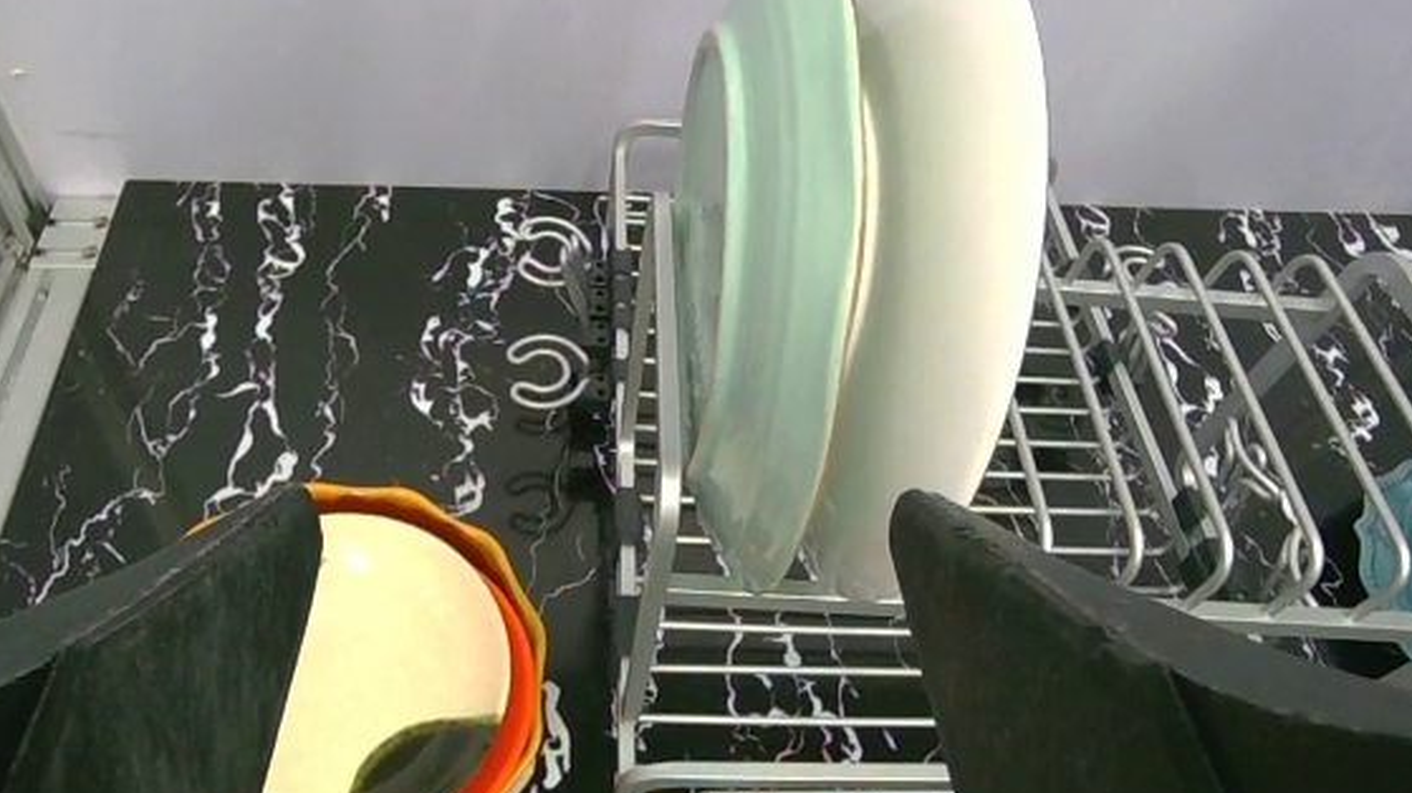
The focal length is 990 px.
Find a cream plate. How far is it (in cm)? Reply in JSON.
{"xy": [956, 233], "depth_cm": 21.6}
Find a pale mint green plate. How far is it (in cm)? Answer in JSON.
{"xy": [779, 258], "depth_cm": 23.5}
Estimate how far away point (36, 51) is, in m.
0.607
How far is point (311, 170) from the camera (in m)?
0.697
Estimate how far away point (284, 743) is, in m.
0.405
